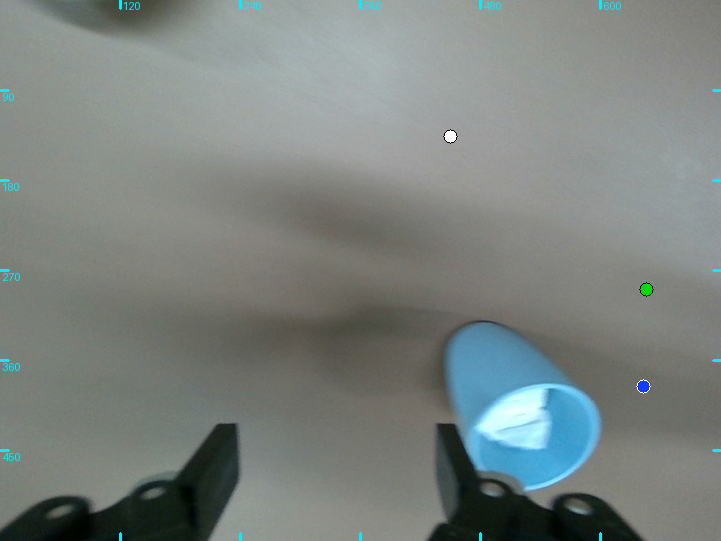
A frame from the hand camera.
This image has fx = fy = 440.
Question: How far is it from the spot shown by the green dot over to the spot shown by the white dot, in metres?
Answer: 0.201 m

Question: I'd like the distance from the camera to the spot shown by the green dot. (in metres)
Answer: 0.343 m

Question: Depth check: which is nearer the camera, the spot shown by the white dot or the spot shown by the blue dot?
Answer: the spot shown by the white dot

